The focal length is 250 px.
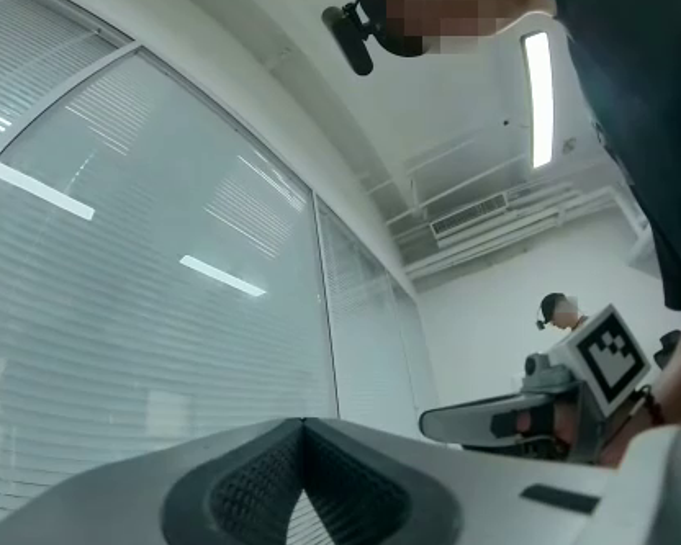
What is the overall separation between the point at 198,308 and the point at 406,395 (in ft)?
5.621

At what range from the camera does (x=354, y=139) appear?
2.732m

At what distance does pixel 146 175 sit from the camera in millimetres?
491

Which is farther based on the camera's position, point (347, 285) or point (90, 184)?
point (347, 285)

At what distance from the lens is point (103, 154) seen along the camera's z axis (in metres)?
0.392

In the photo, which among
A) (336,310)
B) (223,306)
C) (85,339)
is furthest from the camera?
(336,310)

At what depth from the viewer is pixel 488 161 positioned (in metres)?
3.064

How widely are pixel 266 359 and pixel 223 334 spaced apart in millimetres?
162

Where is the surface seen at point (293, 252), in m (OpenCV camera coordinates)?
(-0.189, -0.082, 0.997)

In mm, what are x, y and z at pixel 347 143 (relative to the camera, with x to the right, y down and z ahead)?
(118, -1512, 2763)

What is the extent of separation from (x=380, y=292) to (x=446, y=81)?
7.415ft

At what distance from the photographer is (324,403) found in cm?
83.2

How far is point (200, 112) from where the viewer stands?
740mm

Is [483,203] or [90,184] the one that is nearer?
[90,184]

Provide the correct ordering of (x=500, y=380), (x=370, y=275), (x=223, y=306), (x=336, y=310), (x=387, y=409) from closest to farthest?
1. (x=223, y=306)
2. (x=336, y=310)
3. (x=387, y=409)
4. (x=370, y=275)
5. (x=500, y=380)

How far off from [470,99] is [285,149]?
2378 mm

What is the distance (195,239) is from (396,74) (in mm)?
2590

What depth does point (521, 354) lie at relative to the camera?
278.5 centimetres

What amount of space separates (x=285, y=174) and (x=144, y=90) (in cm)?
71.8

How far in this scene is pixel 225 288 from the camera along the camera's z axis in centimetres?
62.0

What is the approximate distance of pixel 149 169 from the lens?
0.503 meters

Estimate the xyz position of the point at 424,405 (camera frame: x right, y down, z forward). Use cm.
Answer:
(84.1, 124.6, 216.5)

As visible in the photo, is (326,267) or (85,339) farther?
(326,267)
